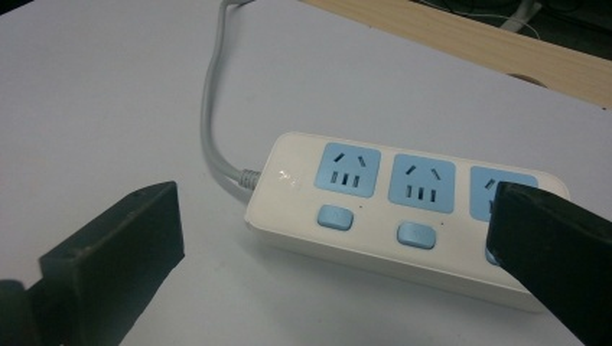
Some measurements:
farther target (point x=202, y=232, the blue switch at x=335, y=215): point x=202, y=232
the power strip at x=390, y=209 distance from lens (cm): 16.8
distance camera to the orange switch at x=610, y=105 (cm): Orange switch not visible
